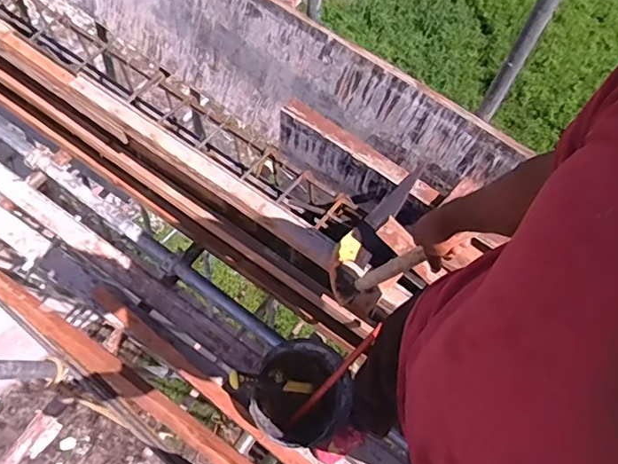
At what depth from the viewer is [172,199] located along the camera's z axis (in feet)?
5.305

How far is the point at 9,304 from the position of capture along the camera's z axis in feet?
5.137

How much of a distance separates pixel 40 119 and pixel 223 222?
93.2cm

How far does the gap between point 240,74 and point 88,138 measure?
596mm

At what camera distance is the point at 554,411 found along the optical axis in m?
0.253

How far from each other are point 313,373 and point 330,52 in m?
1.017

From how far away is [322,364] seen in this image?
1.406 meters

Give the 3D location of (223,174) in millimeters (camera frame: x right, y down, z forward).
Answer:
(-224, -152, 1333)

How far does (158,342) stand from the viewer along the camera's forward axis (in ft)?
4.905

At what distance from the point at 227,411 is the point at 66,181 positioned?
38.93 inches

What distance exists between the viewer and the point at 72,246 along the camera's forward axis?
5.573 feet

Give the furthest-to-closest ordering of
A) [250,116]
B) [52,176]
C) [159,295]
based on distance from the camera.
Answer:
[250,116] → [52,176] → [159,295]

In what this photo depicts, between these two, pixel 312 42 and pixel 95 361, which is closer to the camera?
pixel 95 361

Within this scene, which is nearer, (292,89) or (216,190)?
(216,190)

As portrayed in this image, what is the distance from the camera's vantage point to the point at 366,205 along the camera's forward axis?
4.968ft

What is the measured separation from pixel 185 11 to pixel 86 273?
40.90 inches

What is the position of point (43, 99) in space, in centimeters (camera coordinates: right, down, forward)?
(-91.3, -45.5, 175.6)

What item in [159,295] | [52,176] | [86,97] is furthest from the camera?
[52,176]

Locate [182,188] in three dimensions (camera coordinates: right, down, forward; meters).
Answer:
(-0.396, -0.136, 1.581)

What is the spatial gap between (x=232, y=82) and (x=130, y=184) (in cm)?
55.4

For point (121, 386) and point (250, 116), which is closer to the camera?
point (121, 386)

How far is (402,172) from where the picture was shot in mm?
1358

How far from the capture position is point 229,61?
6.287ft
